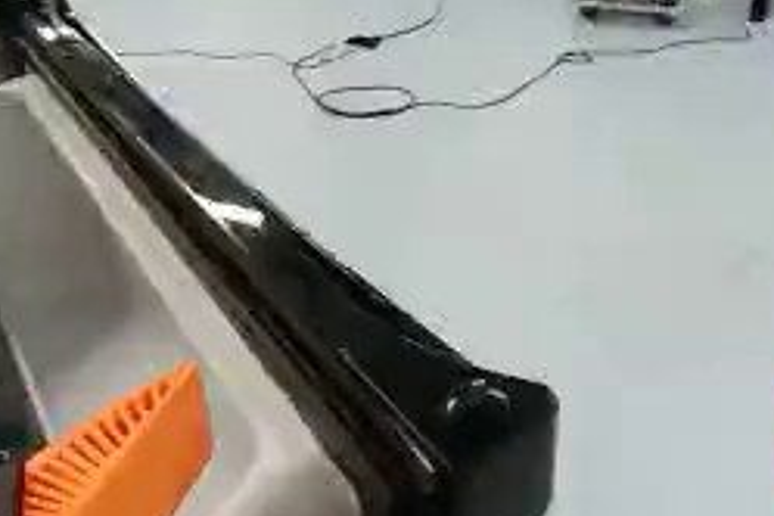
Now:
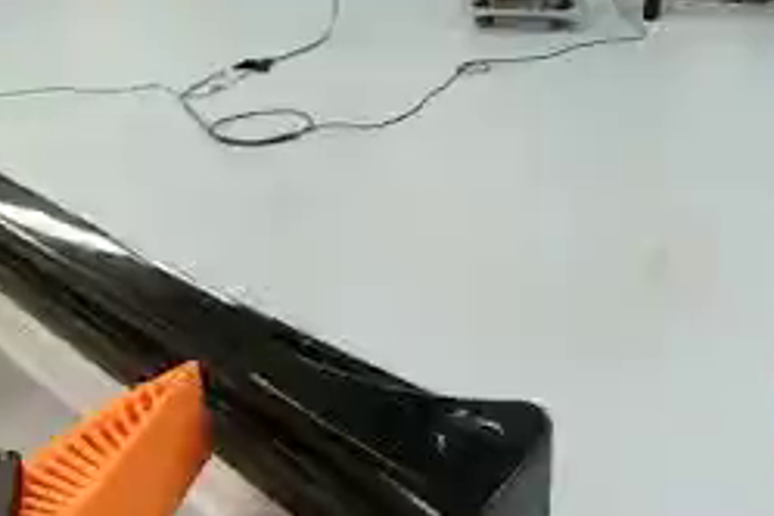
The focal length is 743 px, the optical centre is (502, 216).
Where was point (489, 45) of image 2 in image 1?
[592, 36]
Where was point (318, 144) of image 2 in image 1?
[418, 120]
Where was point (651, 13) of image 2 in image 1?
[759, 15]
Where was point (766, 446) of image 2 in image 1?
out of view
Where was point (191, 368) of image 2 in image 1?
moved
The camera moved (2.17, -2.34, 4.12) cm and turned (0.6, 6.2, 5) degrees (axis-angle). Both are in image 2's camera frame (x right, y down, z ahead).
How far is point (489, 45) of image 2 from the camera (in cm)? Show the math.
In image 1: (592, 36)
Lens distortion: small
With the camera's turn undone = (592, 36) rotated by (-0.6, -6.2, -5) degrees = (496, 42)
Parallax in x = 496 - 489 = 7 px, too small to triangulate
Estimated depth ≈ 303.0 cm
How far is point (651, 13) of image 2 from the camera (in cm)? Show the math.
In image 1: (759, 15)
Lens distortion: small
With the camera's turn undone = (759, 15) rotated by (-0.6, -6.2, -5) degrees = (654, 12)
Parallax in x = 654 - 651 = 3 px, too small to triangulate
Estimated depth ≈ 339.6 cm
